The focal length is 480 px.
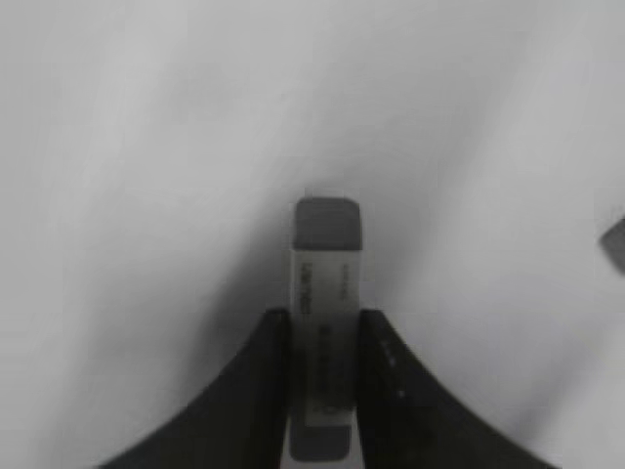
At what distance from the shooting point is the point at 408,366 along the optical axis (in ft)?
0.294

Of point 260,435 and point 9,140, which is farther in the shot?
point 9,140

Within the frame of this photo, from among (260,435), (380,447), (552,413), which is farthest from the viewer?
(552,413)

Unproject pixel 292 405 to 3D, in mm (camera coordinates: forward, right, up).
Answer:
(115, -5, -45)

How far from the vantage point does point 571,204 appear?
0.127 metres

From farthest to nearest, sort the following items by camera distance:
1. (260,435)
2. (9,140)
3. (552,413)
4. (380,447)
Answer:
(552,413) > (9,140) > (380,447) > (260,435)

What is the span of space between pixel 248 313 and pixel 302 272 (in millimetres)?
27

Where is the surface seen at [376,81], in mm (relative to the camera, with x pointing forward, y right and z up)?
(115, 15, 33)

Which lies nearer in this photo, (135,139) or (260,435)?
(260,435)

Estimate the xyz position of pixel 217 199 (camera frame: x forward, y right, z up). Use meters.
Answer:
(0.119, -0.024, 0.004)

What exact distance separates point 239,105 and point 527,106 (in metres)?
0.071

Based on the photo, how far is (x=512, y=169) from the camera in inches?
4.86

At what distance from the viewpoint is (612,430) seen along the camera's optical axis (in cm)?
14.5

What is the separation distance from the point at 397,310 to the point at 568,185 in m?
0.055

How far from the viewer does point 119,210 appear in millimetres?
118

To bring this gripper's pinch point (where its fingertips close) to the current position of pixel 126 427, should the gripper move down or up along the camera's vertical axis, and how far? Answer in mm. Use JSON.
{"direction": "down", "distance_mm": 22}

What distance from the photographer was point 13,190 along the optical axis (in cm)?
11.5

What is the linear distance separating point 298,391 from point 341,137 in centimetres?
6.2

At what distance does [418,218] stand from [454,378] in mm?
49

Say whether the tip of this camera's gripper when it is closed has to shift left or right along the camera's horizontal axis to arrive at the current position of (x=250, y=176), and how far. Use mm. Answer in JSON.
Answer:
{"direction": "left", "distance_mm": 18}

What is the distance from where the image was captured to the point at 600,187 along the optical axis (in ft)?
0.415

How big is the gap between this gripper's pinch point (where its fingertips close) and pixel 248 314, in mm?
23

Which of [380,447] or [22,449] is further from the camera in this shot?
[22,449]

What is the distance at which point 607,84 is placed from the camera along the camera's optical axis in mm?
120

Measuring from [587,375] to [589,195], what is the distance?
5.3 cm

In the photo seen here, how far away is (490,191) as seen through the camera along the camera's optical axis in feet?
0.408

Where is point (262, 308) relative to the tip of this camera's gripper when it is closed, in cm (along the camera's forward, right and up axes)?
(0.7, -1.6, 1.1)
